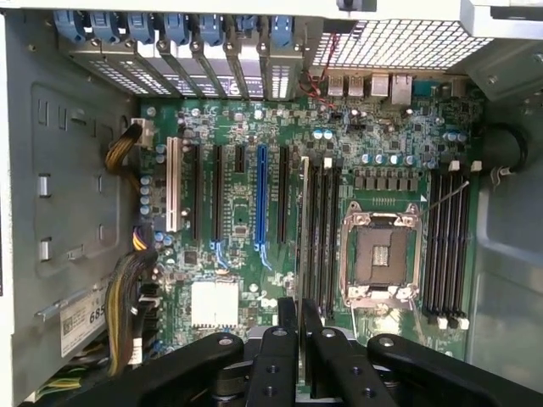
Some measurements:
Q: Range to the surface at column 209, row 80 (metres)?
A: 0.255 metres.
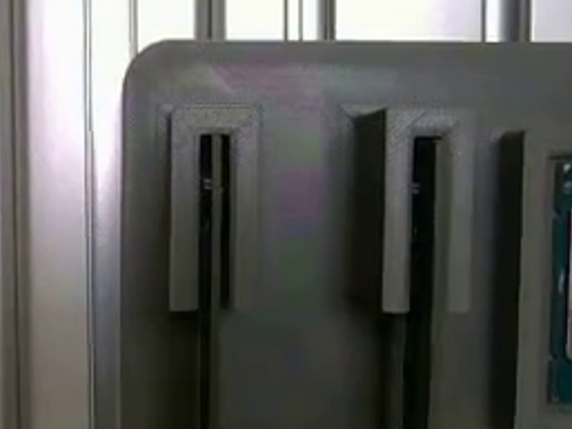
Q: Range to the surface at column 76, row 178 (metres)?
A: 0.176 metres.
